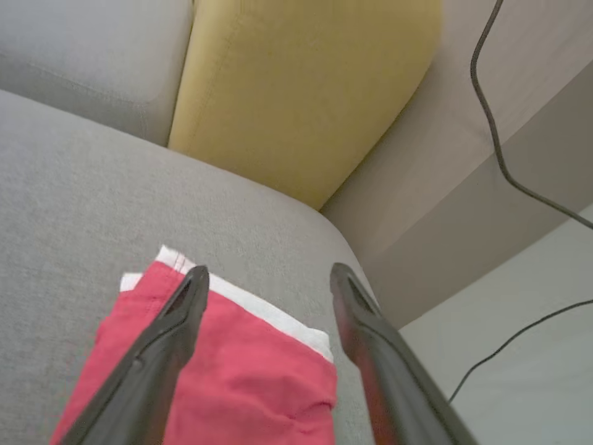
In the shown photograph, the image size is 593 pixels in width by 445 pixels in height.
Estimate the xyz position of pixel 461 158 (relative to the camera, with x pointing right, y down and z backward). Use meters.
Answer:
(0.197, -0.076, -0.387)

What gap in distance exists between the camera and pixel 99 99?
0.444m

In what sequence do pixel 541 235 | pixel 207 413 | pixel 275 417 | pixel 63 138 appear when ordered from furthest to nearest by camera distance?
1. pixel 541 235
2. pixel 63 138
3. pixel 275 417
4. pixel 207 413

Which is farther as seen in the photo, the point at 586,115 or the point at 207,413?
the point at 586,115

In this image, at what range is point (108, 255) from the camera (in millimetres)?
219

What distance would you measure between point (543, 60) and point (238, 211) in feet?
1.188

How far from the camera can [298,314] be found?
11.45 inches

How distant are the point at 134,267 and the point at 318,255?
22.4 cm

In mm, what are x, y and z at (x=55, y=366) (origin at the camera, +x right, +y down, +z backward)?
(-133, 80, -154)

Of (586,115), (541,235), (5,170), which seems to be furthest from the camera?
(541,235)

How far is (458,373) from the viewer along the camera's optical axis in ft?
1.641

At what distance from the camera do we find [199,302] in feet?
0.315

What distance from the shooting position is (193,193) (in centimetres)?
33.5

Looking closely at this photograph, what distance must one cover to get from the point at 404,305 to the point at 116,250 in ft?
1.509

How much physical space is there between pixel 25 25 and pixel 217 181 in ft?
1.410

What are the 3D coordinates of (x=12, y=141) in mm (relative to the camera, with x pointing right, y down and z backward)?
(-254, -73, -243)

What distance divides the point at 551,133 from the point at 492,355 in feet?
1.031

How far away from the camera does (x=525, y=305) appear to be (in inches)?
17.93

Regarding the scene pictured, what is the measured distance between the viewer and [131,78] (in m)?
0.504

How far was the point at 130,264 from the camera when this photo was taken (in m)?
0.225

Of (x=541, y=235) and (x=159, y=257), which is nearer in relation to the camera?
(x=159, y=257)

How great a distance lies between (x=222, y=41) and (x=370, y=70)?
197mm

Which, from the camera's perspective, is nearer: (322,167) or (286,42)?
(286,42)
